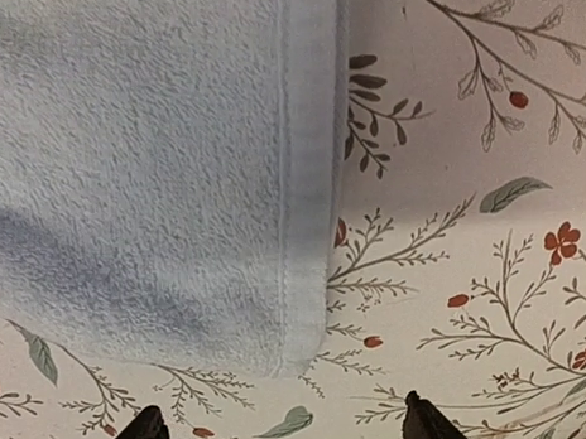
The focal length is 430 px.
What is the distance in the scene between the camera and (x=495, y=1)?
0.386 ft

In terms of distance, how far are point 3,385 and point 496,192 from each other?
0.223m

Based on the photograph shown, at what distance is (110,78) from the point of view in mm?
118

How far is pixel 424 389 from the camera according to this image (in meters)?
0.171

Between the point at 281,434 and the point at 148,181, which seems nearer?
the point at 148,181

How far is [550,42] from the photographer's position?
0.404 feet

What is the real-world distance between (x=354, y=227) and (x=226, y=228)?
42 mm

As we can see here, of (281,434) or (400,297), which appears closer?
(400,297)

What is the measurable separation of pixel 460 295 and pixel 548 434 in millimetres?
134

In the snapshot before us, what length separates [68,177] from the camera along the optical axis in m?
0.128

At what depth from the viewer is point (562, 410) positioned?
0.191 m

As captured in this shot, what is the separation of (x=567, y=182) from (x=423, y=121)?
0.067m

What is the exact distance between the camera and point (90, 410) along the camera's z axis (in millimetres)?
164

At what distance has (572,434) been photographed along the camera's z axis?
20.2cm

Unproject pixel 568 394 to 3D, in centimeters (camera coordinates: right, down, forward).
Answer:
(14.9, 9.5, 18.7)

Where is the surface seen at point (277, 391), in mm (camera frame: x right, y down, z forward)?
(-6, 69, 164)

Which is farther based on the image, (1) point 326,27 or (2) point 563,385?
(2) point 563,385

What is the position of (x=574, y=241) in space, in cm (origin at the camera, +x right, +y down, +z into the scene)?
(11.6, 1.0, 15.2)

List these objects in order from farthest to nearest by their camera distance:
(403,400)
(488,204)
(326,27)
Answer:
(403,400) → (488,204) → (326,27)

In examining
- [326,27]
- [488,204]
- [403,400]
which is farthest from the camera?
[403,400]

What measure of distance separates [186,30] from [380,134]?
67 millimetres

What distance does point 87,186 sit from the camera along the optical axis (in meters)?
0.129

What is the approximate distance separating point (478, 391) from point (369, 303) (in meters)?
0.079
